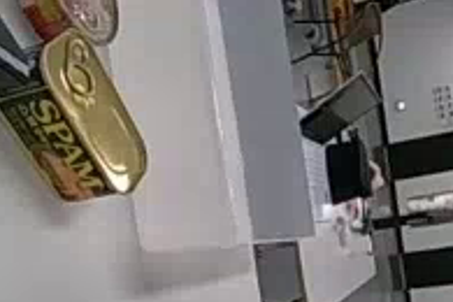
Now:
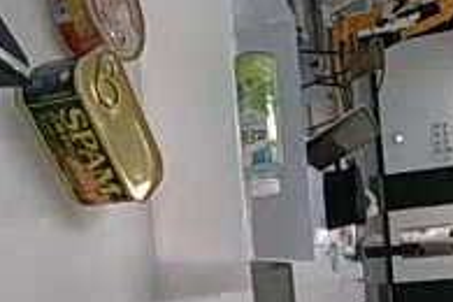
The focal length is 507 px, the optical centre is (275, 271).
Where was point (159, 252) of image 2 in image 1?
[148, 242]
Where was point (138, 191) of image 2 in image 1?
[121, 183]
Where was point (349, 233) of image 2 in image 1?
[355, 206]
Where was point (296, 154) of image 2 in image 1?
[290, 132]
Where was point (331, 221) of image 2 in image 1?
[335, 196]
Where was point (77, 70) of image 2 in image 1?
[43, 58]
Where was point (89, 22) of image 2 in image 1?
[55, 5]
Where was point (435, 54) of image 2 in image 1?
[434, 15]
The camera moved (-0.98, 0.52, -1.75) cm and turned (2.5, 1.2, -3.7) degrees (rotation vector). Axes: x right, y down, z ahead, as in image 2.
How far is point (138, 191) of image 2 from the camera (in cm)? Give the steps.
Match in image 1: (121, 183)
Lens distortion: small
With the camera's turn undone = (121, 183) rotated by (-2.5, -1.2, 3.7) degrees = (116, 195)
Shift in x = 116 - 138 = -22 px
Pixels from centre = 116 - 275 = -159 px
Depth = (focal length × move right - pixels from centre × move ahead) / shift = (507 × (-0.98) - (-159) × (-1.75)) / (-22) = (-496.86 - 278.25) / (-22) = -775.11 / (-22) = 35.2 cm
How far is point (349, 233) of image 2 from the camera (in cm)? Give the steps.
Match in image 1: (355, 206)
Lens distortion: small
With the camera's turn undone = (355, 206) rotated by (-2.5, -1.2, 3.7) degrees = (347, 233)
Shift in x = 347 - 349 = -2 px, too small to triangulate
Estimated depth ≈ 201.8 cm
